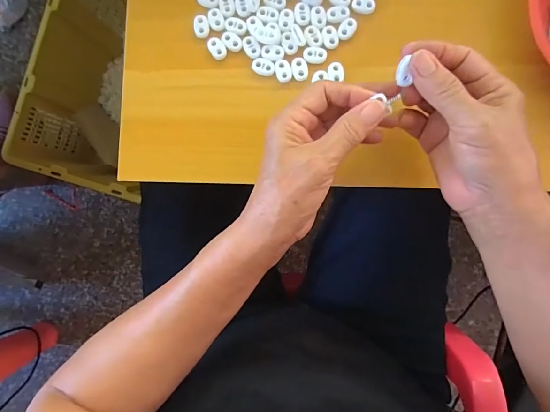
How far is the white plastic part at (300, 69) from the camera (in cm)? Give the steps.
Edge pixels: (299, 57), (299, 81)
Physical size ≈ 2.4 cm
Size in pixels = 81 - 57 = 24 px
Focal length ≈ 340 px
Depth = focal length · physical size / size in pixels = 340 · 2.4 / 24 = 34.0 cm
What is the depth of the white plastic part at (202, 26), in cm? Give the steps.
Edge pixels: (201, 14), (201, 39)
Physical size ≈ 2.5 cm
Size in pixels = 39 - 14 = 25 px
Depth = focal length · physical size / size in pixels = 340 · 2.5 / 25 = 34.0 cm
